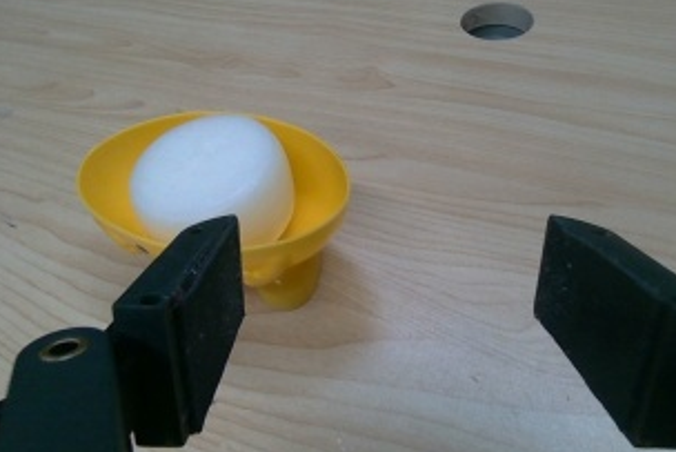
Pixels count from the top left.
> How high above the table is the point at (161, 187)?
The point at (161, 187) is 2.6 inches above the table.
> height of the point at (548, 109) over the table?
The point at (548, 109) is 0.0 inches above the table.
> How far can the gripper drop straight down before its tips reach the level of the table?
To bring its tips level with the table, the hand must descend 3.9 inches.
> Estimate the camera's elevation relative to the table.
The lens's height over the table is 7.5 inches.
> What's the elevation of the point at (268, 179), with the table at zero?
Measured up from the table, the point at (268, 179) is at 2.3 inches.
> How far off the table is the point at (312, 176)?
The point at (312, 176) is 1.7 inches above the table.
